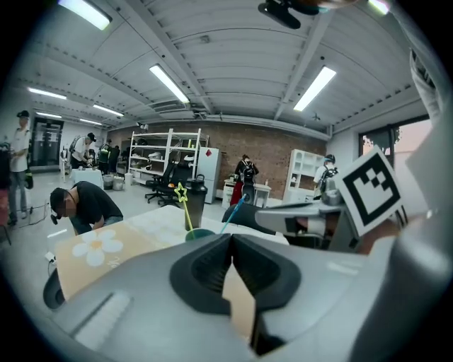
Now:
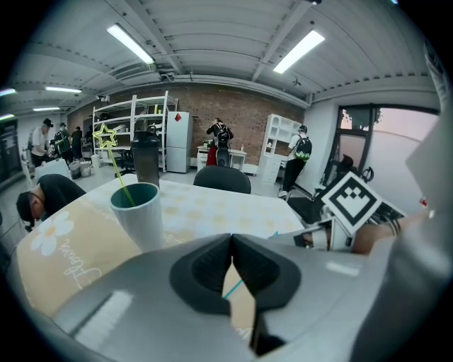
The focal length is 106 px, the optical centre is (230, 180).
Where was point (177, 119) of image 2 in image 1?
[207, 154]
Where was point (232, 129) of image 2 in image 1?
[257, 164]
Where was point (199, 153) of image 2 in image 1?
[225, 186]
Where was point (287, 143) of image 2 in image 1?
[312, 177]
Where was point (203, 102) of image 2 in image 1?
[231, 140]
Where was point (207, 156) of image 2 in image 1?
[233, 190]
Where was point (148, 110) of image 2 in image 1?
[182, 143]
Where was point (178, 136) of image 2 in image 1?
[207, 169]
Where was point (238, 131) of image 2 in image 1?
[263, 167]
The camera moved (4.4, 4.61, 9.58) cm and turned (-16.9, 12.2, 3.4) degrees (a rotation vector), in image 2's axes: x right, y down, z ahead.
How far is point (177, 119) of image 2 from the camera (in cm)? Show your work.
In image 1: (207, 154)
Lens distortion: too large to triangulate
Estimated depth ≈ 208.6 cm
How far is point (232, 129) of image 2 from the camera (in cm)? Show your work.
In image 1: (257, 164)
Lens distortion: small
Corrected for the turn = (257, 164) rotated by (16.9, -12.2, -3.4) degrees = (233, 129)
Disparity in x = 233 − 232 = 1 px, too small to triangulate
Estimated depth ≈ 281.4 cm
